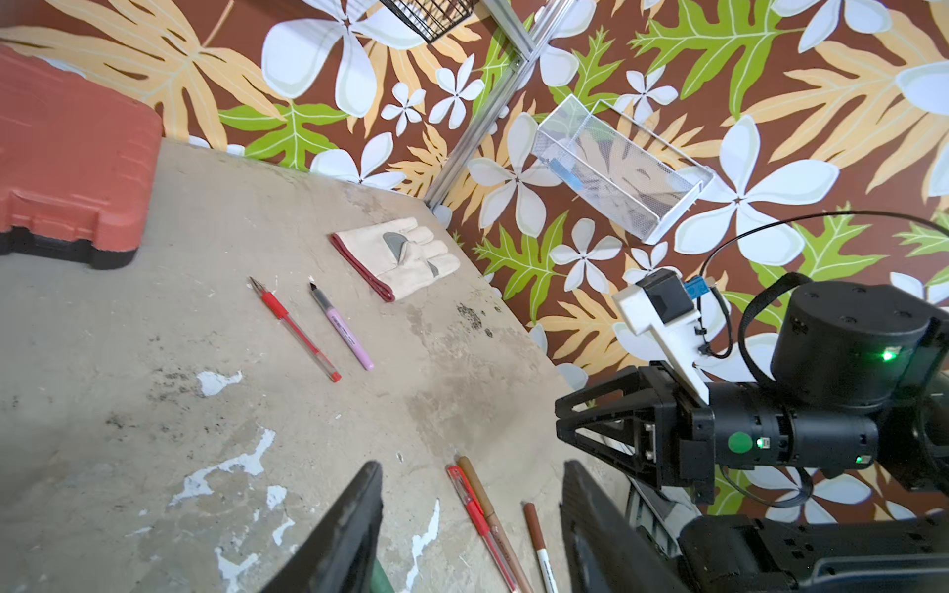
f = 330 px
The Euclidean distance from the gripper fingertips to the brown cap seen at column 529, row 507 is 34.2 centimetres.
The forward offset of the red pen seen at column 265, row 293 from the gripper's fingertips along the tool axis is 24.6 centimetres.
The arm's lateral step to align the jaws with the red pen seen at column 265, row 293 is 20.9 centimetres to the left.
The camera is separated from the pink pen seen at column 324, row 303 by 38.4 centimetres.
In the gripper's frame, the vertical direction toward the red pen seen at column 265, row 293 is down.
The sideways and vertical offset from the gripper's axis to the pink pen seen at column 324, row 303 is 16.7 centimetres to the left and 9.4 centimetres down.
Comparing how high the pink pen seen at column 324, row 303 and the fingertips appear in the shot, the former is higher.
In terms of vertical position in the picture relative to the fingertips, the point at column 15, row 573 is further down.
